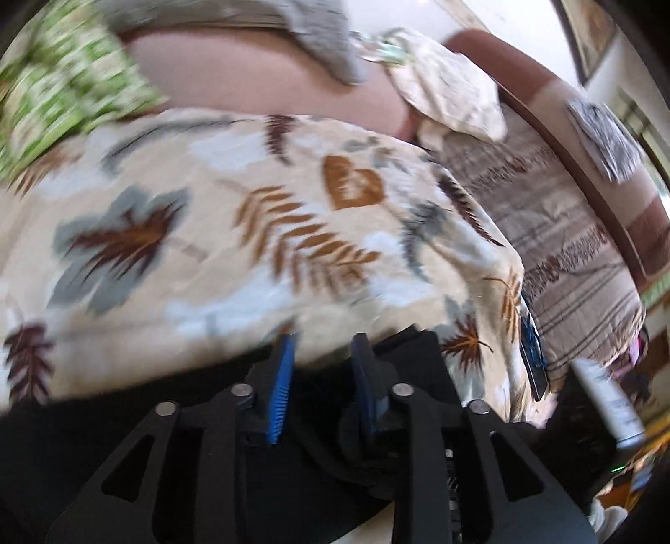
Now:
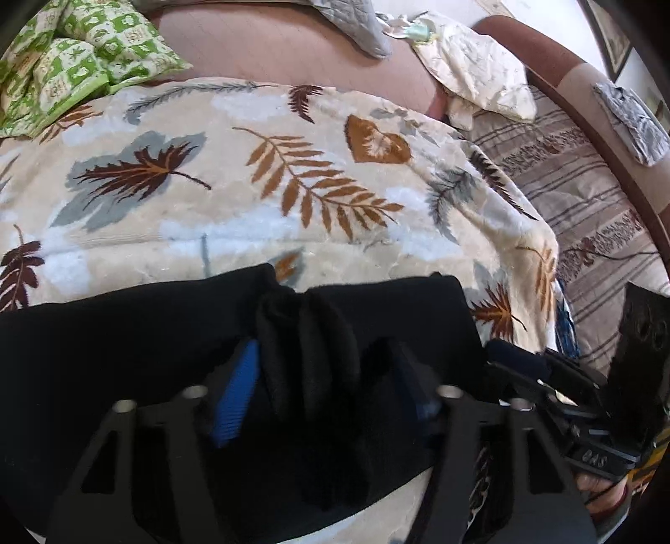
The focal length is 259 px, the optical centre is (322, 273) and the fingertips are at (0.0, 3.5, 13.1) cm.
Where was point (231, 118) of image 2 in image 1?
[212, 168]
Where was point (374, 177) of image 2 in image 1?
[352, 225]
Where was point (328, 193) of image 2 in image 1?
[313, 253]
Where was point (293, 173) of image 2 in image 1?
[279, 233]
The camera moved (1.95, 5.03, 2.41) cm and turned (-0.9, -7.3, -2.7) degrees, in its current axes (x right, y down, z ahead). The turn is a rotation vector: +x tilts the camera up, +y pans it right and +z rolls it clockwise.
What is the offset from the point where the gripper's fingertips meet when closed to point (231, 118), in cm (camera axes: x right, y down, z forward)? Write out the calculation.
In image 1: (212, 168)
Lens distortion: too large to triangulate
Depth by eye ~ 24.9 cm
Right of the camera ~ -10.6 cm
Down from the camera ~ -18.2 cm
Offset = (right, down, depth) - fingertips = (-10.6, -18.2, 24.9) - (0.0, 3.5, 13.1) = (-10.6, -21.7, 11.8) cm
Is that point where the fingertips would close? no
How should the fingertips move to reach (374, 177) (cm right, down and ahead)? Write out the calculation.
In image 1: (352, 225)
Lens distortion: too large to triangulate
Depth by eye ~ 28.1 cm
Right of the camera ~ 6.1 cm
Down from the camera ~ -11.2 cm
Offset = (right, down, depth) - fingertips = (6.1, -11.2, 28.1) - (0.0, 3.5, 13.1) = (6.1, -14.7, 15.0) cm
Is that point where the fingertips would close? no
